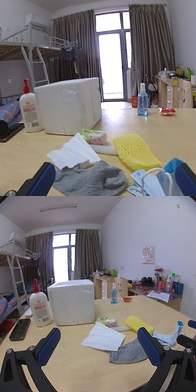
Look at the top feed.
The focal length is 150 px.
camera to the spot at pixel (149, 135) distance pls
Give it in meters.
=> It's about 0.380 meters away.
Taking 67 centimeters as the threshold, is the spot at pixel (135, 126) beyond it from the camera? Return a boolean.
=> false
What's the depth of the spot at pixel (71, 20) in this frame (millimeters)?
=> I'd say 3781 millimeters.
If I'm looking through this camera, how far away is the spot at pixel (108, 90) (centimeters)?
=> That's 408.7 centimeters.
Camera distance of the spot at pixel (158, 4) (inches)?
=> Estimated at 122.0 inches.
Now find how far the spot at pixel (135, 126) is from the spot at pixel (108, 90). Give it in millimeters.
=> Roughly 3650 millimeters in a straight line.
